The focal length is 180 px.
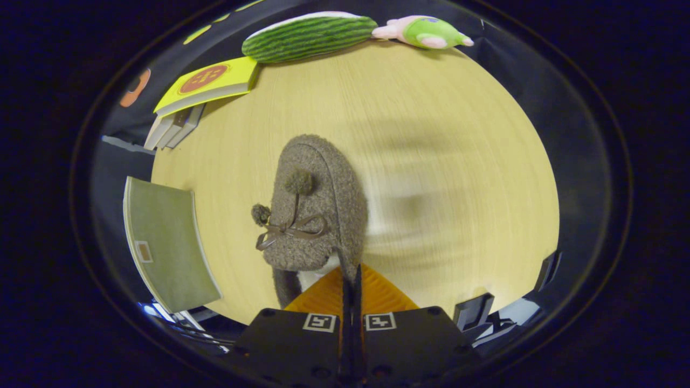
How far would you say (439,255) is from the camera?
161 mm

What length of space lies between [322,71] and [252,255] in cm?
39.0

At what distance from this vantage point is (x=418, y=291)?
161 mm

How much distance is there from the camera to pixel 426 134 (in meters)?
0.18

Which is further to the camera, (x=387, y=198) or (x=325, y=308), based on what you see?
(x=387, y=198)

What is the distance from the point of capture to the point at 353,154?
0.20 metres

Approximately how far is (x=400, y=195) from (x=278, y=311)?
0.16 meters

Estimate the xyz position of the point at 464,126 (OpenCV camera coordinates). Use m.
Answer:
(0.140, -0.106, 0.170)

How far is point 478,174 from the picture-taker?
159mm

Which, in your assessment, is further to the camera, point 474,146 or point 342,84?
point 342,84

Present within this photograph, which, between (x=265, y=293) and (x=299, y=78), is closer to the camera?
(x=265, y=293)

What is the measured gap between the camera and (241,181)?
0.24 metres

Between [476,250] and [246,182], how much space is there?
326mm

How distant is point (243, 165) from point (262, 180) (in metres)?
0.06

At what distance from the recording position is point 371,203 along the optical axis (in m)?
0.19

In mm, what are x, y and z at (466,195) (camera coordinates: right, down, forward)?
(122, -7, 161)

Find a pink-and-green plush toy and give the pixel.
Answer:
(428,32)

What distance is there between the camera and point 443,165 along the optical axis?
0.17 metres
